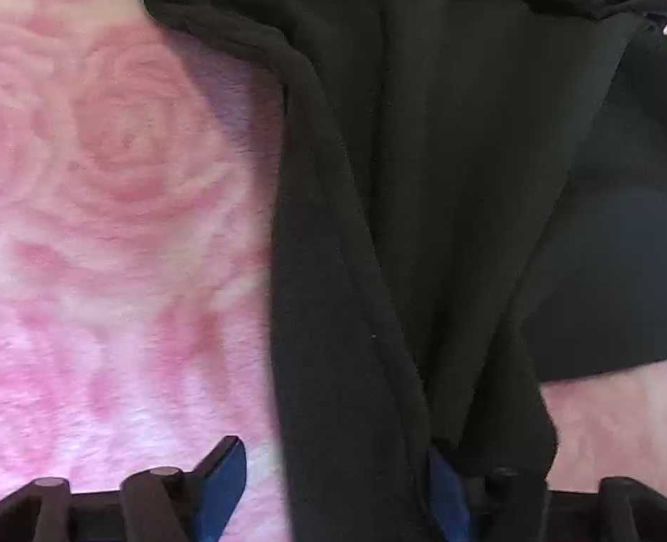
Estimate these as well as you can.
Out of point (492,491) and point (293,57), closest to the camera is point (492,491).
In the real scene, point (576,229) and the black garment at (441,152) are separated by 8.2 cm, point to point.
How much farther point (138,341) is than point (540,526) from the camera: 11.1 cm.
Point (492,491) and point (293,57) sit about 18.7 cm from each other.
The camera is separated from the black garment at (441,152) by 24.1 cm.
